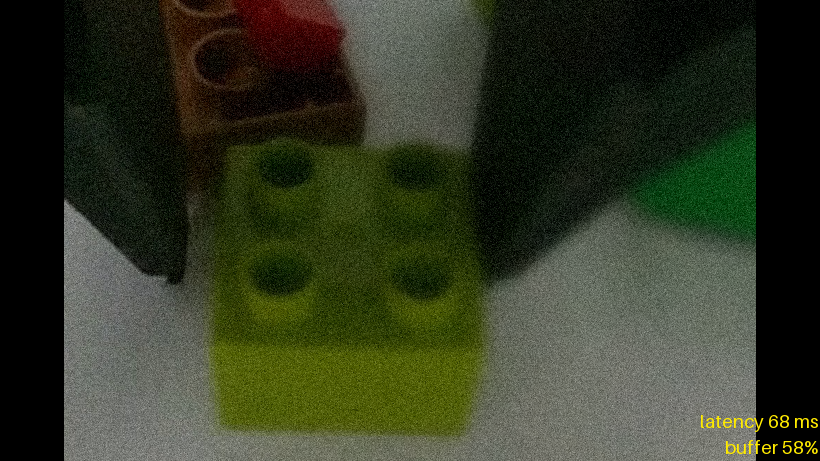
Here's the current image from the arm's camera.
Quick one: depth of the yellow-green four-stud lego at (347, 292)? 0.128 meters.
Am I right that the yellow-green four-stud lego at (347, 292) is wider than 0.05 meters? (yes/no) No.
